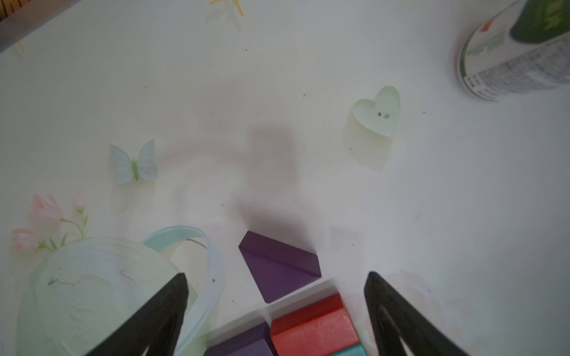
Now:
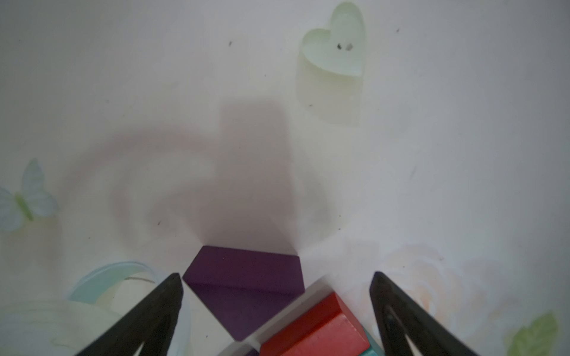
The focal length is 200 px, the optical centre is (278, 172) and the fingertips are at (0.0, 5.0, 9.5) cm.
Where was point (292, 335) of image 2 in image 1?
[300, 317]
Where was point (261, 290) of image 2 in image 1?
[292, 269]
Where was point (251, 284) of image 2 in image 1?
[285, 263]
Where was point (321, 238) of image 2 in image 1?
[337, 248]
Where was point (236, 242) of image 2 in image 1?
[272, 234]
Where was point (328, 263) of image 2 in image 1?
[339, 268]
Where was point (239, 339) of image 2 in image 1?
[268, 301]
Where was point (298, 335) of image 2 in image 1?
[305, 318]
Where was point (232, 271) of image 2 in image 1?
[271, 252]
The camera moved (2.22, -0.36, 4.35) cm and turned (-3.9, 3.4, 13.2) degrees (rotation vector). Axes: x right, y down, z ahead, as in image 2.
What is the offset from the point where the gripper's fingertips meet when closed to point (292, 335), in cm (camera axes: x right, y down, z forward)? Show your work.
Same point in image 1: (300, 317)
Lens distortion: small
Without the rotation = (300, 317) rotated by (3.9, -3.4, -13.2) degrees = (317, 289)
Disparity in y = 289 − 335 = -46 px
Pixels from centre = 289 − 172 = 117 px
Depth = (focal length × move down − pixels from centre × move ahead) ÷ disparity = (200 × (-0.36) − 117 × 4.35) ÷ (-46) = (-72 − 508.95) ÷ (-46) = -580.95 ÷ (-46) = 12.6 cm
Right of the camera ≈ 0.9 cm
Down from the camera ≈ 9.7 cm
From the fingertips = (right, down, depth) − fingertips = (0.9, 9.7, 12.6) − (0.0, 5.0, 9.5) = (0.9, 4.7, 3.1) cm
Would the fingertips close on that exact spot? no
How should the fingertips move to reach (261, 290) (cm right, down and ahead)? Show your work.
Same point in image 1: (292, 269)
Lens distortion: small
Without the rotation = (292, 269) rotated by (3.9, -3.4, -13.2) degrees = (299, 248)
Disparity in y = 248 − 290 = -42 px
Pixels from centre = 248 − 172 = 76 px
Depth = (focal length × move down − pixels from centre × move ahead) ÷ disparity = (200 × (-0.36) − 76 × 4.35) ÷ (-42) = (-72 − 330.6) ÷ (-42) = -402.6 ÷ (-42) = 9.6 cm
Right of the camera ≈ -0.8 cm
Down from the camera ≈ 5.3 cm
From the fingertips = (right, down, depth) − fingertips = (-0.8, 5.3, 9.6) − (0.0, 5.0, 9.5) = (-0.8, 0.3, 0.1) cm
Would the fingertips close on that exact spot? yes
